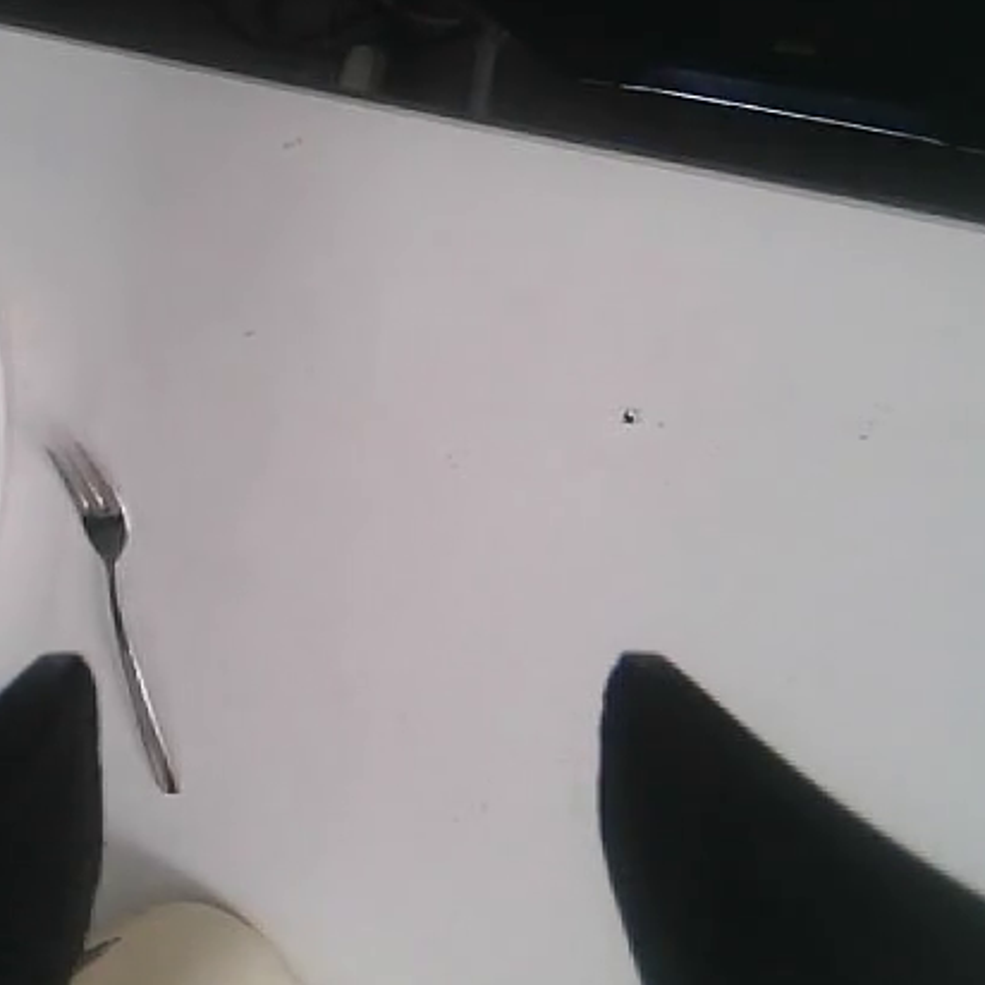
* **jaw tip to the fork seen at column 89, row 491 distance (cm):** 36
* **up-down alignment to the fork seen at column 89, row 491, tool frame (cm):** down: 12
